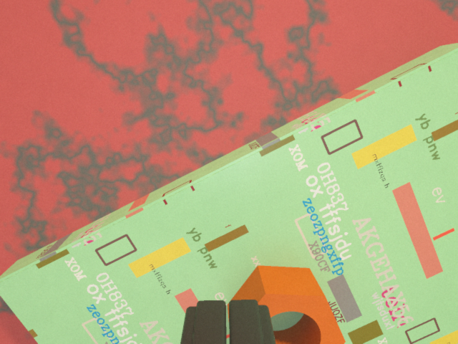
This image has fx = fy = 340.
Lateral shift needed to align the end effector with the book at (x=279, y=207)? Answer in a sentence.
Laterally, the book at (x=279, y=207) lies away from the gripper tips by 2.1 cm right.
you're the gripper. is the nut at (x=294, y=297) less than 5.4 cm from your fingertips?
Yes
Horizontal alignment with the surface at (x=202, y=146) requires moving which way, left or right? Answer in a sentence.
For alignment with the surface at (x=202, y=146), the direction of travel is left.
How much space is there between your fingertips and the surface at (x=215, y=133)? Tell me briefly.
The surface at (x=215, y=133) lies roughly 7.9 cm from the fingertips.
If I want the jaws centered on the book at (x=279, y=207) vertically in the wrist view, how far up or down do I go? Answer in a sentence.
In the tool frame, the up-or-down offset from the tool line to the book at (x=279, y=207) is 3.1 cm up.
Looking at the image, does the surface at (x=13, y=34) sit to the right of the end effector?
No
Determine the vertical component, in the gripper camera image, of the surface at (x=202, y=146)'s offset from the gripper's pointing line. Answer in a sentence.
In the tool frame, the up-or-down offset from the tool line to the surface at (x=202, y=146) is 5.3 cm up.
